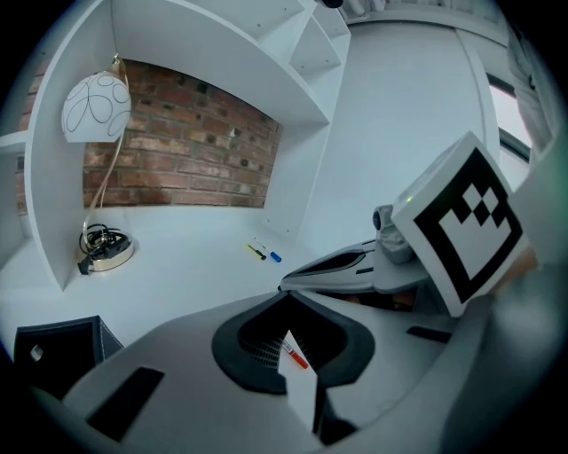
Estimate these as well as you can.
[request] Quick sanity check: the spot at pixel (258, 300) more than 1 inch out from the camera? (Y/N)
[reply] Y
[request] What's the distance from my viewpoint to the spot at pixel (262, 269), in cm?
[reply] The depth is 33.4 centimeters.
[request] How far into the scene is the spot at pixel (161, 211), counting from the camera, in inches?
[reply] About 13.0 inches from the camera.
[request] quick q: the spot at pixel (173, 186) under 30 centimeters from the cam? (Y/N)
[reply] N
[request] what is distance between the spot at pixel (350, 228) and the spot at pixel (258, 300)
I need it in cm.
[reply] It comes to 43.4 centimeters.
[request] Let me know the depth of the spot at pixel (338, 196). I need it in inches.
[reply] Maybe 18.1 inches.
